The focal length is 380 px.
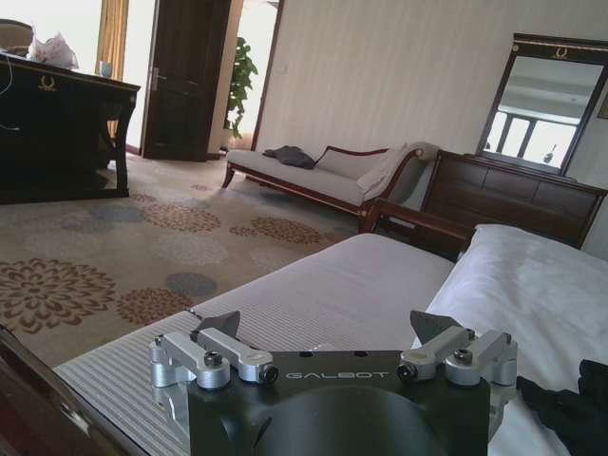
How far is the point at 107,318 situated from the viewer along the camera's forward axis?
1.384 m

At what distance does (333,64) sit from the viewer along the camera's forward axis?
3774 millimetres

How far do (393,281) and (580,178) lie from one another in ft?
8.744

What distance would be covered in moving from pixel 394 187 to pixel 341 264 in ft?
6.293

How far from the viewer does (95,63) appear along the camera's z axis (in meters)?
4.277

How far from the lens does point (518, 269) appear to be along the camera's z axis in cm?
102.3

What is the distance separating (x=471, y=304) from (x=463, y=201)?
2469mm

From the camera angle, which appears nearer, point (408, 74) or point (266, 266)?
point (266, 266)

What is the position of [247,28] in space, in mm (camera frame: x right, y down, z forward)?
(-729, -2525, 4595)

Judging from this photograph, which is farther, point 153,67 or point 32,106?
point 153,67

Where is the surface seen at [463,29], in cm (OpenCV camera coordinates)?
(134.4, -174.7, 319.0)

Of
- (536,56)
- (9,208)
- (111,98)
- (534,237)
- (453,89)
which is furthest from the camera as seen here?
(453,89)

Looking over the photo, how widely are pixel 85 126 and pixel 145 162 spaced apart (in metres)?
1.463

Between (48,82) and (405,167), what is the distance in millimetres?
2399

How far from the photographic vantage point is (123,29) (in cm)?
406.4

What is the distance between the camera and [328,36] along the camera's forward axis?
148.15 inches

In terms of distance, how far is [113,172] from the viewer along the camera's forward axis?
3.055m

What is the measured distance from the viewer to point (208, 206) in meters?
3.042

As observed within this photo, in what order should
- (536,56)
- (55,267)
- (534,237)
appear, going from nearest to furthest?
1. (534,237)
2. (55,267)
3. (536,56)

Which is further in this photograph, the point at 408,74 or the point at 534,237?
the point at 408,74

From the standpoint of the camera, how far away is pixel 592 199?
2.566m

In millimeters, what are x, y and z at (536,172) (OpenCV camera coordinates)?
(1677, -445, 2716)

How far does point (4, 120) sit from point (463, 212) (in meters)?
3.109
